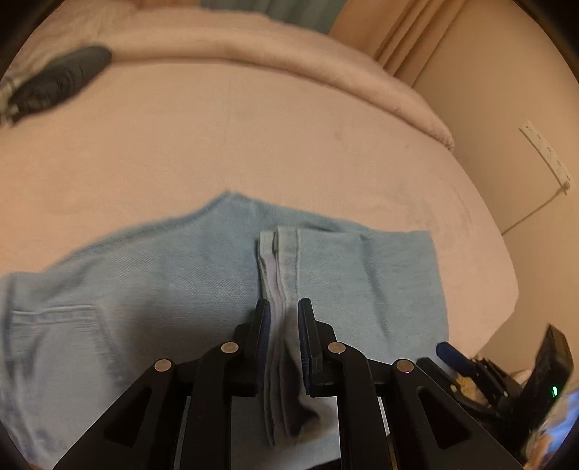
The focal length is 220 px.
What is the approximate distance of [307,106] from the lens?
1.189 ft

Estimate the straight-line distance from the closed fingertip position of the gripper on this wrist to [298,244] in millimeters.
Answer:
46

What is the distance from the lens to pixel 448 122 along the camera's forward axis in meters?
0.95

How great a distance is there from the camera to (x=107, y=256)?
12.1 cm

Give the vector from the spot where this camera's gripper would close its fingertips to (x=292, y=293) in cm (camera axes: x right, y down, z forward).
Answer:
(0.3, -0.6, 1.2)

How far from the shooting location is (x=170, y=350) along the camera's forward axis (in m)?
0.11

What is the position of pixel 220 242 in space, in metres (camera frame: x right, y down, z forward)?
(-0.046, -0.004, 0.147)

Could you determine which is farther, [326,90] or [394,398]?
[326,90]

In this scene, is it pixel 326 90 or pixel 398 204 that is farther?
pixel 326 90

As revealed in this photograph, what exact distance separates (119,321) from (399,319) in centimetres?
21.2

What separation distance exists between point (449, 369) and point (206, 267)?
0.25 meters

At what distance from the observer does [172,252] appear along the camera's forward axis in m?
0.13

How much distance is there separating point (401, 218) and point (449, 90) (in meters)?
1.42

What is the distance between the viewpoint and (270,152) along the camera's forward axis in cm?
25.0

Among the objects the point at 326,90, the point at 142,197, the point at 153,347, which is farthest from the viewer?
the point at 326,90

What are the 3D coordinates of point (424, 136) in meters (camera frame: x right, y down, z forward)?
(0.482, -0.394, 0.611)

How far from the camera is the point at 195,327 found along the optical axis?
121 millimetres

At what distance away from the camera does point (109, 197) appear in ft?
0.50

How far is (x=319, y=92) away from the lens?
44.1 centimetres

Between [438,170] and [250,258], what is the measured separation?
0.56 meters

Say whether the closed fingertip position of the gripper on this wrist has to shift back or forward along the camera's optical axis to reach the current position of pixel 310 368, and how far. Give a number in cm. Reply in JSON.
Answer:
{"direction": "back", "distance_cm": 6.2}

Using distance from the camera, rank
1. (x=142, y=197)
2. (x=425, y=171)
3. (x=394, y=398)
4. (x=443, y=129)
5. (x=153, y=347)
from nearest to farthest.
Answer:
(x=394, y=398)
(x=153, y=347)
(x=142, y=197)
(x=425, y=171)
(x=443, y=129)

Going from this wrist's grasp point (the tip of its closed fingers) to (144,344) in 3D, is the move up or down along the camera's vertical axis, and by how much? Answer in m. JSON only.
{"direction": "down", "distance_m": 0.023}

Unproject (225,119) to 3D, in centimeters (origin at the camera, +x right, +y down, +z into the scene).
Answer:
(-8.5, -17.4, 26.0)

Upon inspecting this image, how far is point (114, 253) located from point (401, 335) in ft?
0.76

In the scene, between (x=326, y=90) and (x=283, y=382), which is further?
(x=326, y=90)

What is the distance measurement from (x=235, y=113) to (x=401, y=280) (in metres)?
0.30
